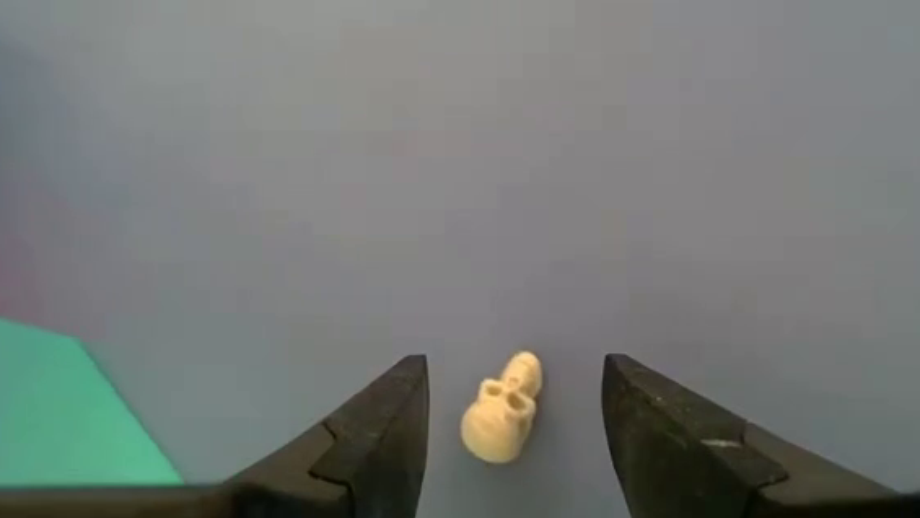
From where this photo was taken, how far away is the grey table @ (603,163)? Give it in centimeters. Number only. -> 13.1
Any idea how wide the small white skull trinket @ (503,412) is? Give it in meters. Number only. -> 0.014
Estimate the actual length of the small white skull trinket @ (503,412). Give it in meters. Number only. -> 0.027
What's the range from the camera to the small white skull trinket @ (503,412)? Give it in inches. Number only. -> 4.6
